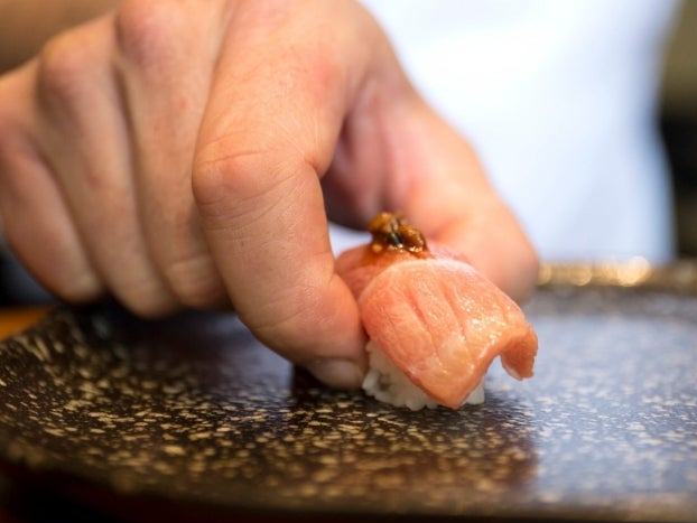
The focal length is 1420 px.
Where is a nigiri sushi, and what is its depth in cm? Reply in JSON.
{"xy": [430, 320], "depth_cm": 27.4}
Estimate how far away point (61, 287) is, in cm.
32.8
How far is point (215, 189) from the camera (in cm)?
26.4
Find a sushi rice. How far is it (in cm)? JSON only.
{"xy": [401, 385], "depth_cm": 28.1}
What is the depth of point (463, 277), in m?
0.281
